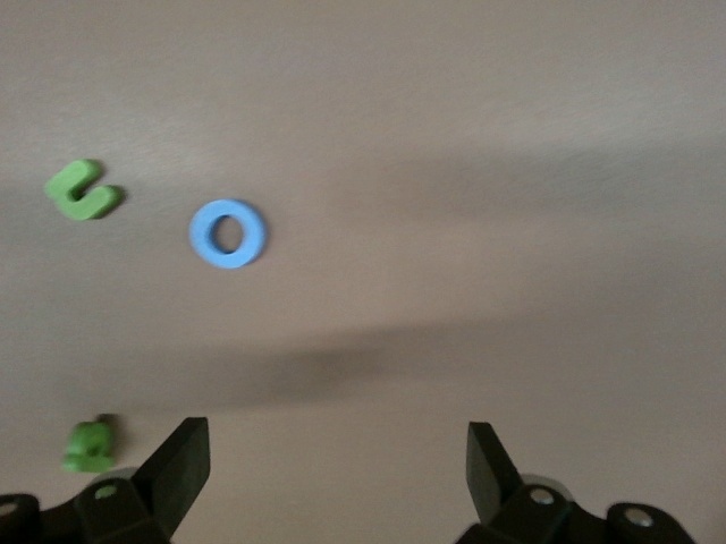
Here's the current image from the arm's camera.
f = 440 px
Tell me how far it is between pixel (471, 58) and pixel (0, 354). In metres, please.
0.273
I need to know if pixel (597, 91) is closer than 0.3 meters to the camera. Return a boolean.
true
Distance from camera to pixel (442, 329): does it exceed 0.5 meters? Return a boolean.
false
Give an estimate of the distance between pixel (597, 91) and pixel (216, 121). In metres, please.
0.177
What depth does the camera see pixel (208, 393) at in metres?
0.230
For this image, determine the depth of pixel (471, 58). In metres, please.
0.198
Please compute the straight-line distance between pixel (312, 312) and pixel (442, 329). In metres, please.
0.067
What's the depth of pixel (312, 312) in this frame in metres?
0.221
